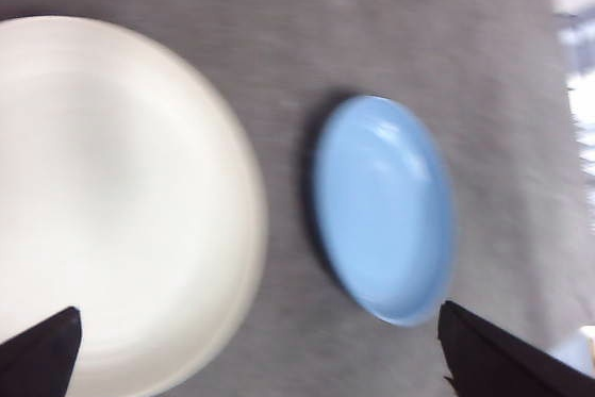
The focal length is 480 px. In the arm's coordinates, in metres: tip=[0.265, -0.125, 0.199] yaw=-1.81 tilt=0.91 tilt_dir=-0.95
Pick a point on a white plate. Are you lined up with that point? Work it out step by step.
White plate: pixel (75, 202)
Where the gripper would land, going straight down: (47, 333)
Gap right in the picture ≈ 0.005 m
Gap up in the picture ≈ 0.070 m
Picture right, in the arm's axes = (cos(yaw), sin(yaw)) = (cos(-1.81), sin(-1.81)) = (-0.237, -0.972)
Picture up, in the arm's axes = (-sin(yaw), cos(yaw)) = (0.972, -0.237)
Move = gap right · picture right + gap up · picture up = 0.005 · (-0.237, -0.972) + 0.070 · (0.972, -0.237) = (0.067, -0.021) m
New position = tip + move = (0.265, -0.125) + (0.067, -0.021) = (0.332, -0.146) m
Distance to move = √(0.067² + (-0.021)²) = 0.070 m
Lined up (within 0.02 m)? 0.070 ≥ 0.02, so no
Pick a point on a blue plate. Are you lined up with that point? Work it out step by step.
Blue plate: pixel (384, 207)
Where the gripper would land, going straight down: (47, 333)
Gap right in the picture ≈ 0.288 m
Gap up in the picture ≈ 0.115 m
Picture right, in the arm's axes = (cos(yaw), sin(yaw)) = (cos(-1.81), sin(-1.81)) = (-0.237, -0.972)
Picture up, in the arm's axes = (-sin(yaw), cos(yaw)) = (0.972, -0.237)
Move = gap right · picture right + gap up · picture up = 0.288 · (-0.237, -0.972) + 0.115 · (0.972, -0.237) = (0.044, -0.307) m
New position = tip + move = (0.265, -0.125) + (0.044, -0.307) = (0.309, -0.432) m
Distance to move = √(0.044² + (-0.307)²) = 0.310 m
Lined up (within 0.02 m)? 0.310 ≥ 0.02, so no
